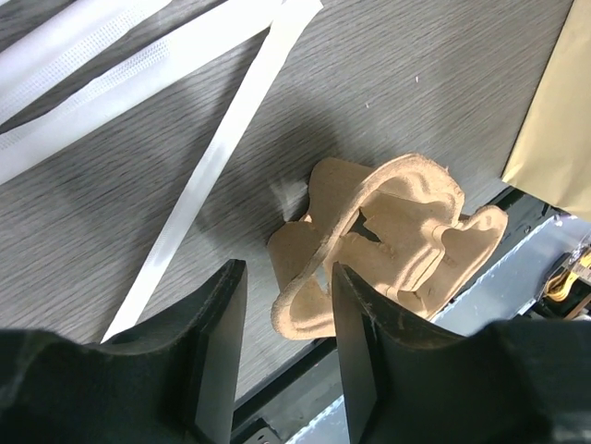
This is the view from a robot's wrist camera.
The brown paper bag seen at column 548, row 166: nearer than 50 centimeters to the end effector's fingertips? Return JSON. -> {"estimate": true}
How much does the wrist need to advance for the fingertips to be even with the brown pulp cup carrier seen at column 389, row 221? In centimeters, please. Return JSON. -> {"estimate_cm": 3.9}
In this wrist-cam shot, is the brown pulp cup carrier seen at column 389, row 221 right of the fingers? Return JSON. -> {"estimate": true}
